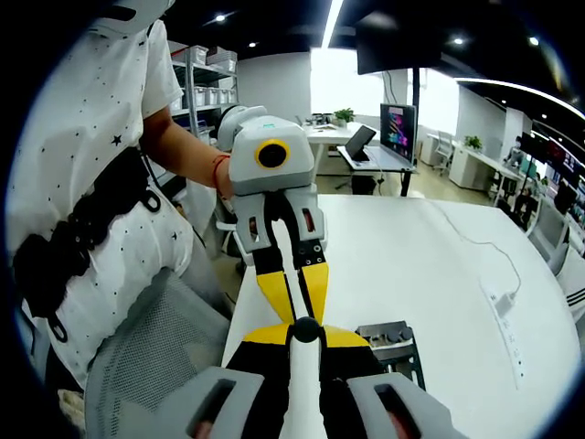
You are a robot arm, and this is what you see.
The picture puts the small dark stopper @ <306, 330> at a depth of 11.7 cm.
The distance from the camera to the point at <249, 390> is 4.3 cm.
Of the two, the point at <377, 105> and the point at <452, 158>, the one nearest the camera is the point at <452, 158>.
From the look of it, the point at <335, 307> is 32.2 cm from the camera.
From the look of it, the point at <260, 159> is 14.3 cm from the camera.
The z-distance from the camera to the point at <307, 258> is 15.4 cm.
The depth of the point at <313, 305> is 13.7 cm.
The estimated distance from the point at <313, 305> to the small dark stopper @ <306, 330> is 2.4 cm.
